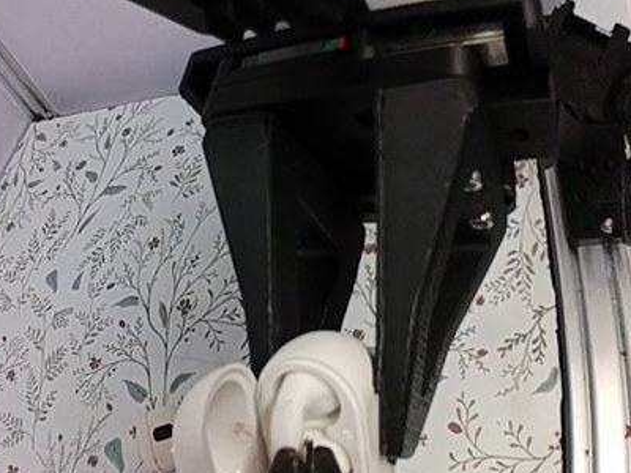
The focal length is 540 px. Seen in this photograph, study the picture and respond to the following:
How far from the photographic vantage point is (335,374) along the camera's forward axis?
0.10m

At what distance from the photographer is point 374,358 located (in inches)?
4.28

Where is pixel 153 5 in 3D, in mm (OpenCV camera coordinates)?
(-29, -40, 86)

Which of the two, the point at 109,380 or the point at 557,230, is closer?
the point at 557,230

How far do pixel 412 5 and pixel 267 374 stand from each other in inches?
3.57

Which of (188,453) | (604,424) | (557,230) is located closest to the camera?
(188,453)

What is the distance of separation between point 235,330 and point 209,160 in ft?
1.13

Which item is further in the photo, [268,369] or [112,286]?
[112,286]

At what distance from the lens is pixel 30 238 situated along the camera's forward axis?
60.0cm

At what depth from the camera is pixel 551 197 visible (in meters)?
0.44

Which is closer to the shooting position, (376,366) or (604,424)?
(376,366)

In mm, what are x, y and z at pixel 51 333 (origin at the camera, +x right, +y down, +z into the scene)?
(-274, 105, 512)

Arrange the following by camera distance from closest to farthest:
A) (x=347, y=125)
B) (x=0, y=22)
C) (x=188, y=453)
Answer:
(x=188, y=453), (x=347, y=125), (x=0, y=22)

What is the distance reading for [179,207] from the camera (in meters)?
0.56

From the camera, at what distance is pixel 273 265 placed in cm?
12.1

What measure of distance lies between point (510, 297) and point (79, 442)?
39.1 cm

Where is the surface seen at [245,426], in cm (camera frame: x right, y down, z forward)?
(-1.4, 3.9, 10.4)

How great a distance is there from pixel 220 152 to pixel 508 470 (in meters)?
0.32

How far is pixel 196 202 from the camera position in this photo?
1.819 feet

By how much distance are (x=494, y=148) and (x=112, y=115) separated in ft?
2.18

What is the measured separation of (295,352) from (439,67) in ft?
0.22

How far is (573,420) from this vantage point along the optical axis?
339mm

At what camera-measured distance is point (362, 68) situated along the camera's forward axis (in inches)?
4.62
